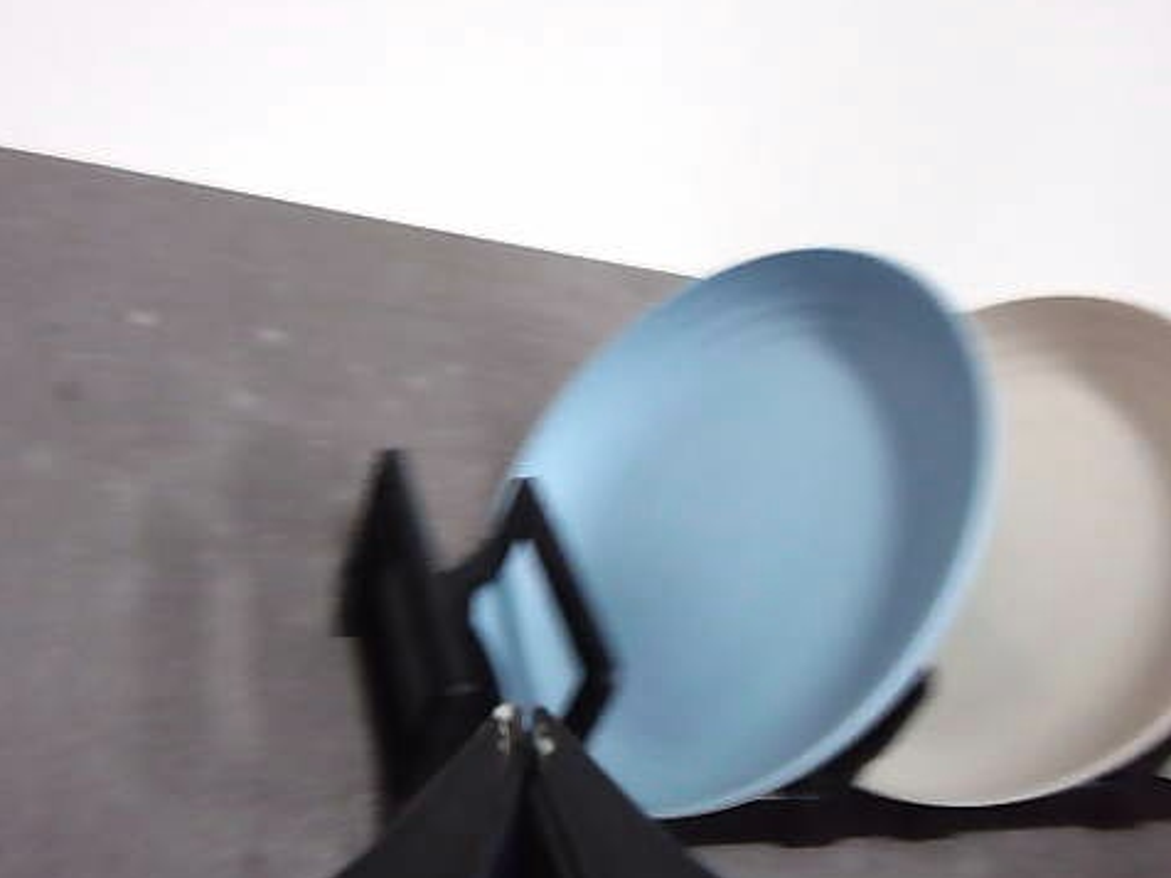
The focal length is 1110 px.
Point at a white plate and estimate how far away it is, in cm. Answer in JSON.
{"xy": [1125, 591], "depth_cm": 38.2}
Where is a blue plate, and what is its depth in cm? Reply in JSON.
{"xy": [763, 468], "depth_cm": 39.0}
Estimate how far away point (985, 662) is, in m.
0.407
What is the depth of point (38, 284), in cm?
56.7
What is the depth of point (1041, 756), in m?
0.372
